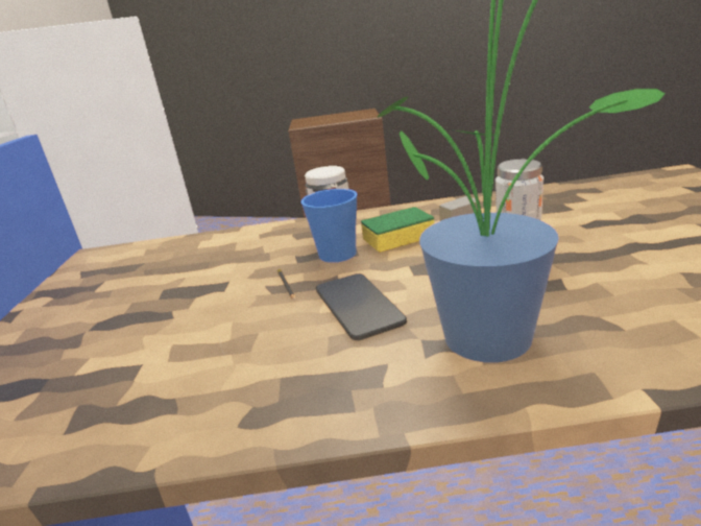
The photo places the phone at (360, 307) at a depth of 64 centimetres.
The sponge at (395, 228) is at a depth of 80 centimetres.
From the camera's viewpoint, the farther of the cup at (333, 223) and the spot at pixel (38, 459) is the cup at (333, 223).
The estimated depth of the spot at pixel (520, 189) from the camera is 66 centimetres.
A string stretched from the cup at (333, 223) to the sponge at (395, 228) would measure 11 centimetres.
From the camera's viewpoint, the farther of the spot at pixel (452, 211) and the spot at pixel (547, 232) is the spot at pixel (452, 211).
The distance from the camera to the spot at pixel (587, 408) comes out to 44 centimetres.
